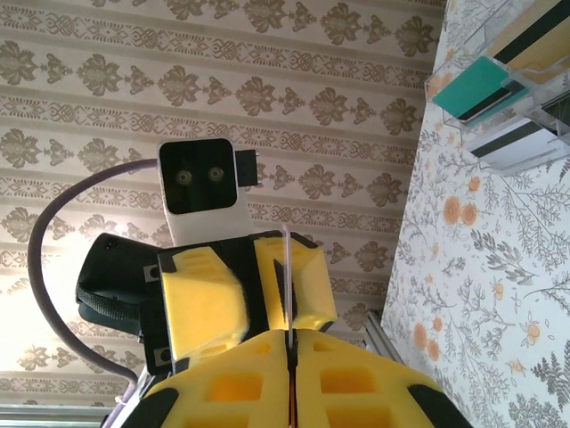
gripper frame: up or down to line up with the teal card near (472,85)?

Go up.

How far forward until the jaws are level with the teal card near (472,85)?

About 28.5 cm.

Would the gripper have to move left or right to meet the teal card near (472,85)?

Right, I think.

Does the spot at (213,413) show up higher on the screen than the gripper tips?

No.

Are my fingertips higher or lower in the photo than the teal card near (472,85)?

In the photo, the fingertips appear lower than the teal card near (472,85).

